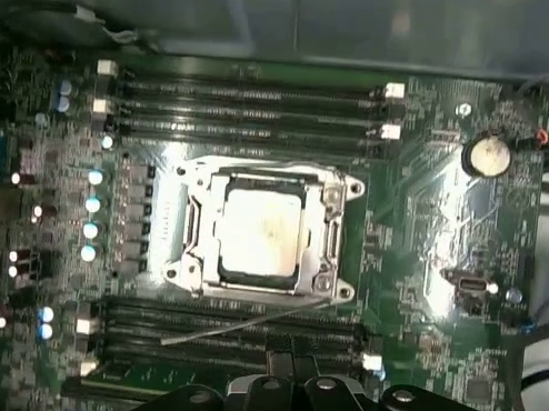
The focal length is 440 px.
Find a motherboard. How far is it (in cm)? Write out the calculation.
Position in the image: (205, 194)
Opposite edges: (7, 245), (530, 281)
Apparent size = √((530 - 7)² + (281 - 245)²) = 524 px
Actual size ≈ 28.9 cm
Depth = focal length × actual size / apparent size = 440 × 28.9 / 524 = 24.3 cm
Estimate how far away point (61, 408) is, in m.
0.25
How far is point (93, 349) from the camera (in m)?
0.23
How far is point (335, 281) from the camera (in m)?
0.23
